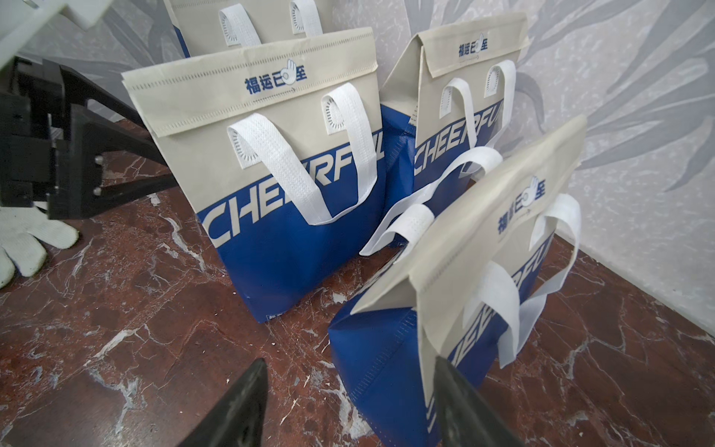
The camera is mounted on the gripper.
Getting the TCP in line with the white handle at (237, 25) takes 132 mm left and 151 mm up.
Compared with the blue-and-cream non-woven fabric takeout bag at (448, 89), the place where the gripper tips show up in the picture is lower.
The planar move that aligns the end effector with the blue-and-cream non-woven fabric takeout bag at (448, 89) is 100 mm right and 89 mm up.
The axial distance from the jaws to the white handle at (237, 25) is 290 mm.
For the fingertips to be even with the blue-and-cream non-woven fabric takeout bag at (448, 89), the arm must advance 227 mm.
